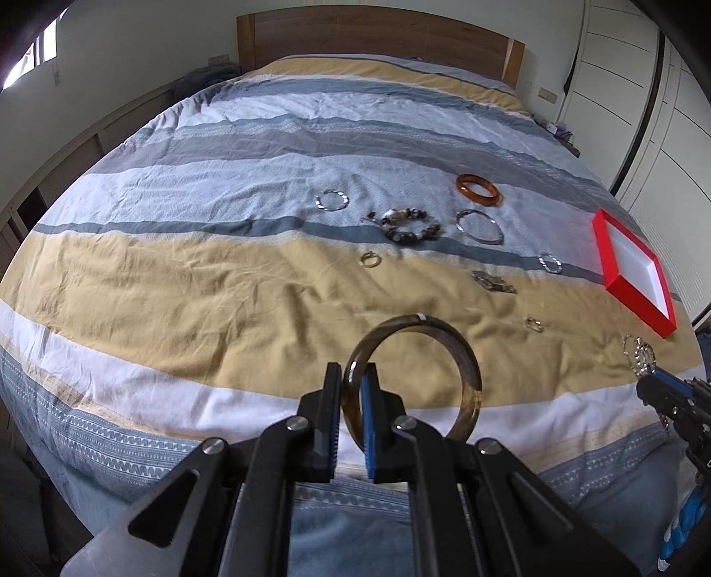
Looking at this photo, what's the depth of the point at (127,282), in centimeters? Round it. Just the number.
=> 24
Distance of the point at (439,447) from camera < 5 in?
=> yes
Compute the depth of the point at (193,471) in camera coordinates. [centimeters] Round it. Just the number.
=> 5
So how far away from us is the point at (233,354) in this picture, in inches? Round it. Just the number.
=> 8
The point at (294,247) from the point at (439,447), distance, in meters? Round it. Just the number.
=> 0.25
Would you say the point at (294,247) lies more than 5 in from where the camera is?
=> yes
